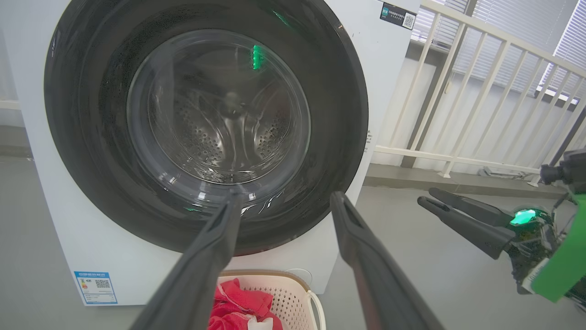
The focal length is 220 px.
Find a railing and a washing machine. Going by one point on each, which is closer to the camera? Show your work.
Railing: at (522, 161), depth: about 177.7 cm
Washing machine: at (194, 81), depth: about 37.2 cm
Depths: 37.2 < 177.7
Closer to the camera: washing machine
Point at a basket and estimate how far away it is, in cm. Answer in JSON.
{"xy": [281, 284], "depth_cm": 53.9}
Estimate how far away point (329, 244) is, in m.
0.525
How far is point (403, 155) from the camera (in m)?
1.517
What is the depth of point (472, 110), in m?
1.525
